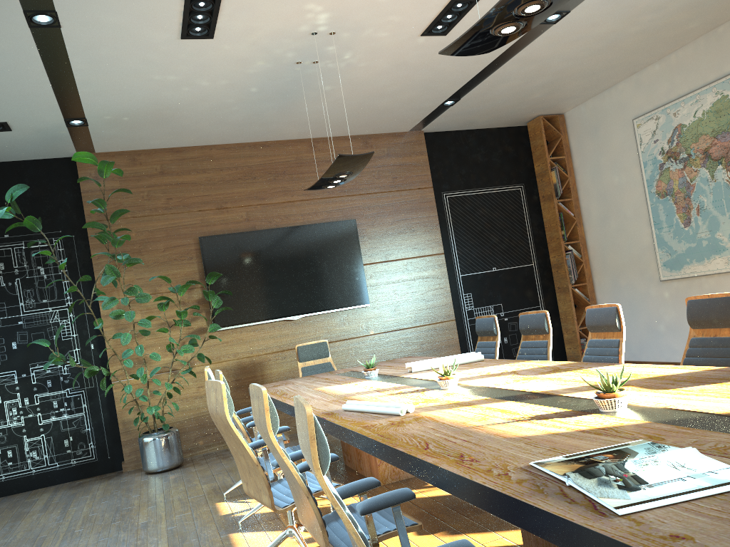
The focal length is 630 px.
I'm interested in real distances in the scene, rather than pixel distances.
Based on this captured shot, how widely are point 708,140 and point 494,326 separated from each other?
333 centimetres

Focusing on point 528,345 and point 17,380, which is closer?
point 528,345

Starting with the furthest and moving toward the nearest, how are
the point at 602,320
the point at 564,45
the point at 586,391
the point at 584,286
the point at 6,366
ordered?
the point at 584,286, the point at 6,366, the point at 564,45, the point at 602,320, the point at 586,391

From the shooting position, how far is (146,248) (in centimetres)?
750

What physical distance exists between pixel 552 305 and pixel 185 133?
567cm

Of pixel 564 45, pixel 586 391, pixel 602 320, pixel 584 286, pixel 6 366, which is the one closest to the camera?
pixel 586 391

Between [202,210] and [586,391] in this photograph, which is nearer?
[586,391]

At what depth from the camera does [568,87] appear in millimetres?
7906

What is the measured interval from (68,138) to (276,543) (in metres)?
5.21

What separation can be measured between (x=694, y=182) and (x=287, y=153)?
4883 mm

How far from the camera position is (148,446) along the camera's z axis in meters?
6.79

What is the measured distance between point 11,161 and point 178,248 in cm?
206

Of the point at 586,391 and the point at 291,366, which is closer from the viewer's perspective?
the point at 586,391

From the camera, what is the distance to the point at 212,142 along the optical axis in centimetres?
775

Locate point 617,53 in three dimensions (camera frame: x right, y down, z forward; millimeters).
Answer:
(2783, -2751, 6973)

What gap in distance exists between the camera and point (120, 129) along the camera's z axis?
22.2 ft

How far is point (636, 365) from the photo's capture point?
12.0 feet

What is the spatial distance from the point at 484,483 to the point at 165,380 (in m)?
6.22

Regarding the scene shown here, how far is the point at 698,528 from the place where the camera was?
1330mm

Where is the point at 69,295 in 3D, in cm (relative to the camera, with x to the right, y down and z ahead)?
(-341, -9, 729)

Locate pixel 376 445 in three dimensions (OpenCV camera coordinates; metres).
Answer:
(0.05, 0.63, 2.76)

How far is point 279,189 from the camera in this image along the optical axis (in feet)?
26.5

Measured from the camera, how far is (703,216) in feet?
23.5
